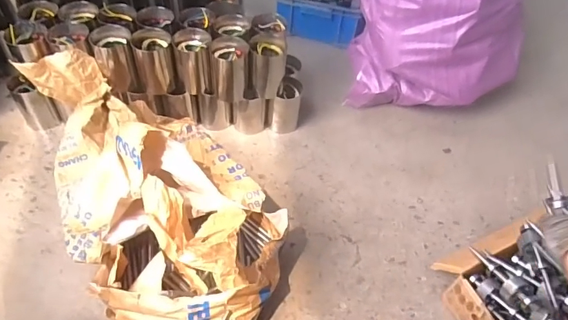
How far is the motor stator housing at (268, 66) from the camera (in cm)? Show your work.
Edges: (266, 32), (271, 99)
Real size ≈ 16.7 cm
Apparent size = √((271 − 266)² + (99 − 32)²) = 67 px
Focal length ≈ 430 px
Depth = focal length × real size ÷ apparent size = 430 × 16.7 ÷ 67 = 107.2 cm
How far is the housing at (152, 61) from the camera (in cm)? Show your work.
Edges: (149, 27), (156, 95)
Real size ≈ 16.6 cm
Apparent size = √((156 − 149)² + (95 − 27)²) = 68 px
Depth = focal length × real size ÷ apparent size = 430 × 16.6 ÷ 68 = 105.0 cm
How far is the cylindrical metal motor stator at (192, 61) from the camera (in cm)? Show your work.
Edges: (191, 27), (191, 95)
Real size ≈ 16.8 cm
Apparent size = 95 − 27 = 68 px
Depth = focal length × real size ÷ apparent size = 430 × 16.8 ÷ 68 = 106.2 cm
